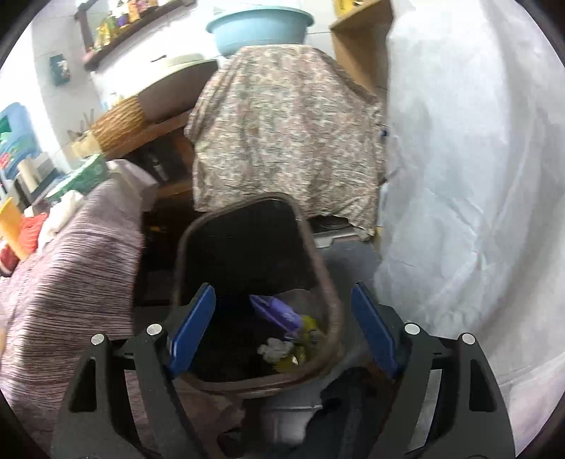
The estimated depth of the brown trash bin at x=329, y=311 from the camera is 20.5 cm.
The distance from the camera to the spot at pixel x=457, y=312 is 21.4 cm.
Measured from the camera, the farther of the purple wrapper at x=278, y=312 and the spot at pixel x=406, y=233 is the purple wrapper at x=278, y=312.
